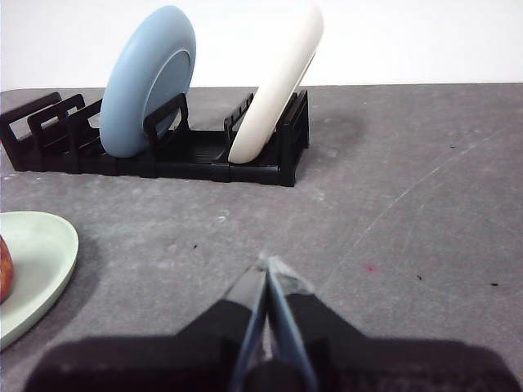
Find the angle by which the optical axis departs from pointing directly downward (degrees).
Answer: 58 deg
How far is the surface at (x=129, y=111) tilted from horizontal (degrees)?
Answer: 62 deg
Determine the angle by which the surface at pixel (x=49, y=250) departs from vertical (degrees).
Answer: 63 deg
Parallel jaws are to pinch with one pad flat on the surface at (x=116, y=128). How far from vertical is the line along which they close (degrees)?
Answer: 61 deg
